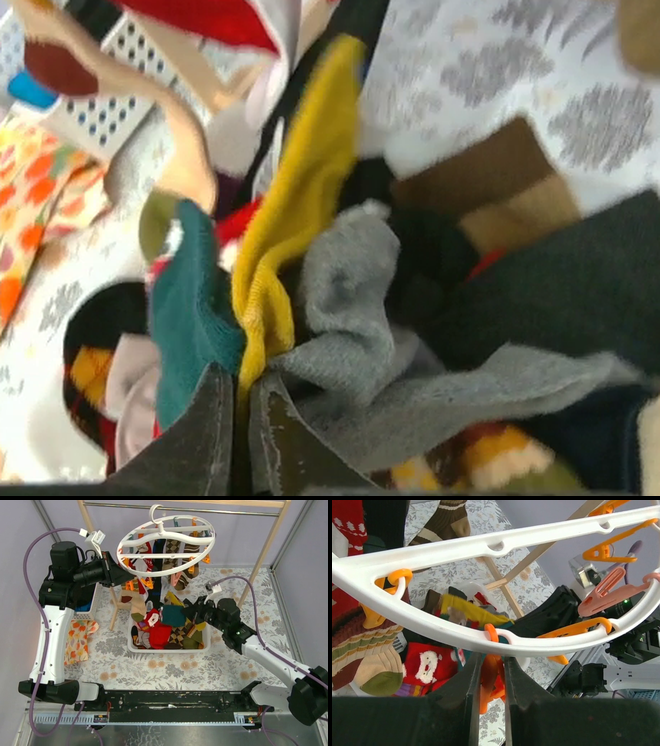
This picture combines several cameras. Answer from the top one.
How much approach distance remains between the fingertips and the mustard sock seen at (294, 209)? approximately 4.5 centimetres
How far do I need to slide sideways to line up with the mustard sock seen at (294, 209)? right 1.3 centimetres
